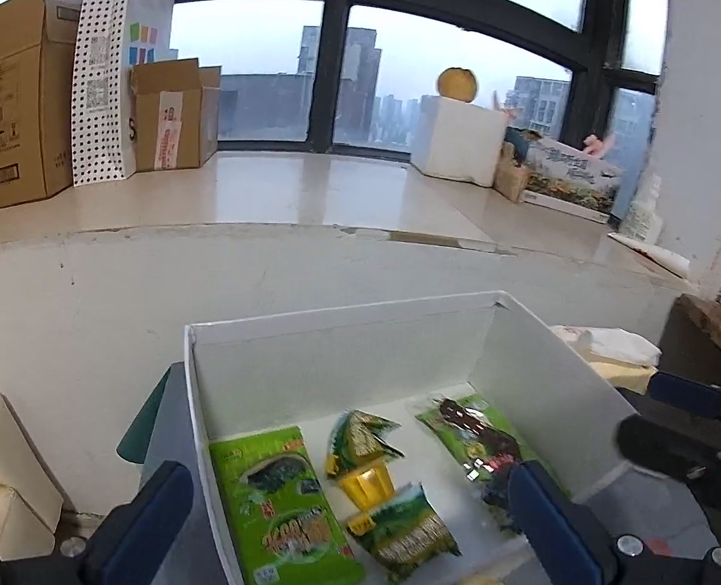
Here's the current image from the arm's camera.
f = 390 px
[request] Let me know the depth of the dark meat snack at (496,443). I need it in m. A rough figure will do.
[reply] 0.30m
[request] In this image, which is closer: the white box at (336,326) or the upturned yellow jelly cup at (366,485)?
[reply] the upturned yellow jelly cup
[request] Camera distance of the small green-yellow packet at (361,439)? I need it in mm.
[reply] 284mm
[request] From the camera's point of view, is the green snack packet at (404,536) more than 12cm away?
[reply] yes
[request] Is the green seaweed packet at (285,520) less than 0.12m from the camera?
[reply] no
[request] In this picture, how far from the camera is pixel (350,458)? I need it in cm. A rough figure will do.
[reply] 28cm
